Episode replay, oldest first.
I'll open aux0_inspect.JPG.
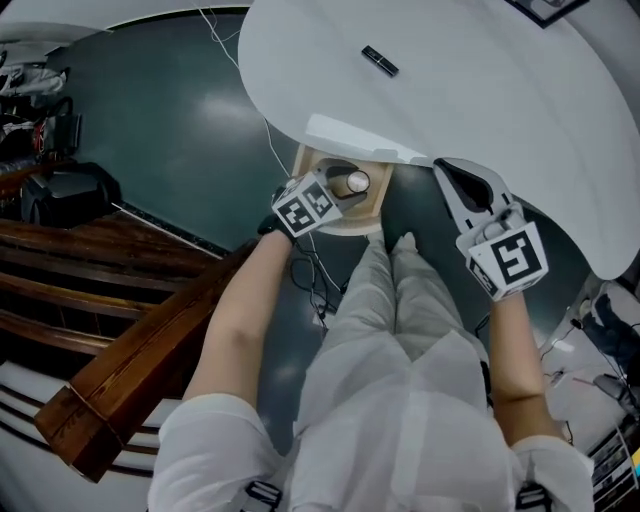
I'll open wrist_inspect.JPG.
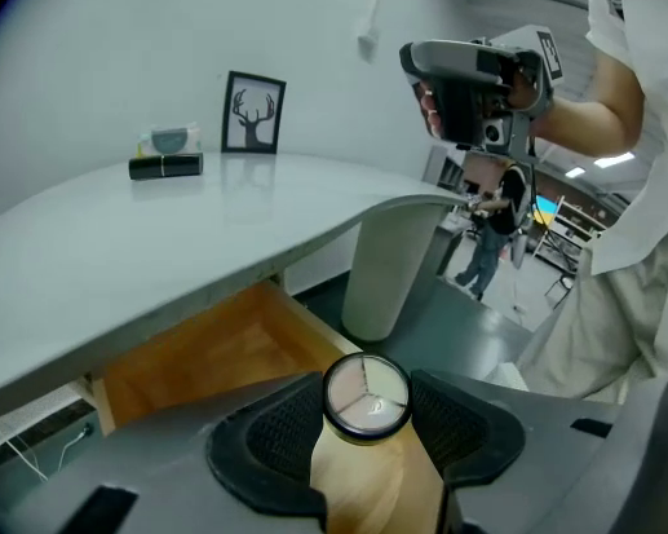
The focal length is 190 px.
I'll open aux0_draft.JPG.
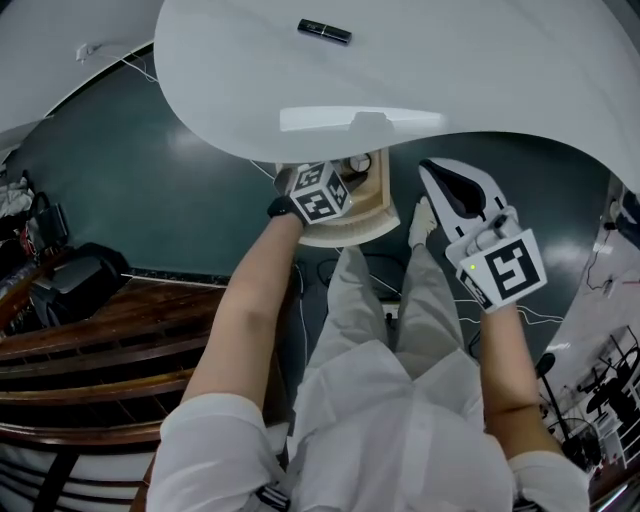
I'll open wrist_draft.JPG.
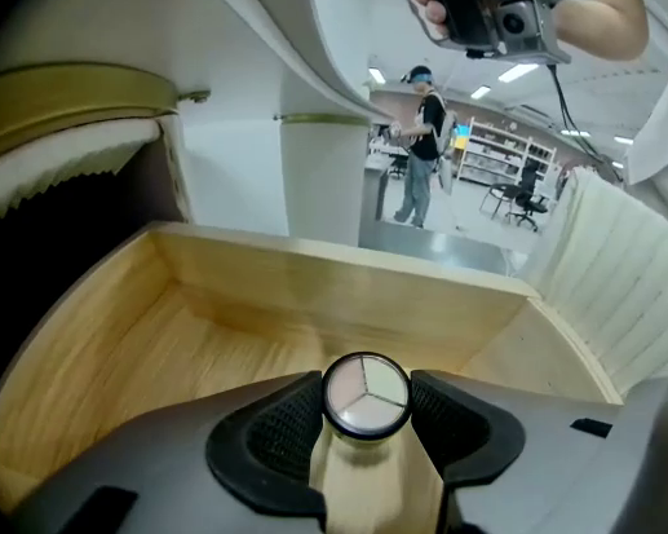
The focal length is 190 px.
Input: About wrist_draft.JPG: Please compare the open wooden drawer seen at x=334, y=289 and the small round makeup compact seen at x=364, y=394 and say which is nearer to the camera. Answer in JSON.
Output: {"value": "small round makeup compact"}
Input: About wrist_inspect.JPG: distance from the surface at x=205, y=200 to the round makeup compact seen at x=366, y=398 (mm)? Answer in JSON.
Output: {"value_mm": 142}
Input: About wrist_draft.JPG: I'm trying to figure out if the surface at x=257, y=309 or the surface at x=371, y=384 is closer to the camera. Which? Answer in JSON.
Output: {"value": "surface at x=371, y=384"}
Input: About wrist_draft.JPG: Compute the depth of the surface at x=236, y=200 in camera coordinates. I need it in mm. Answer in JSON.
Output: {"value_mm": 776}
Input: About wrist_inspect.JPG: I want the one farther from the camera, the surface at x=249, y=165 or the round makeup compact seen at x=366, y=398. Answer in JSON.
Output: {"value": "surface at x=249, y=165"}
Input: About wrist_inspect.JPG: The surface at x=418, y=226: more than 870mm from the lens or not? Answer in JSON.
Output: {"value": false}
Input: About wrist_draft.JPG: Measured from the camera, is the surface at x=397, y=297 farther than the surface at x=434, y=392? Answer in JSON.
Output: {"value": true}
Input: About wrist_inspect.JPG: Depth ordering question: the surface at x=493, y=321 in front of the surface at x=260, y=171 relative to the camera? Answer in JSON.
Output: {"value": false}
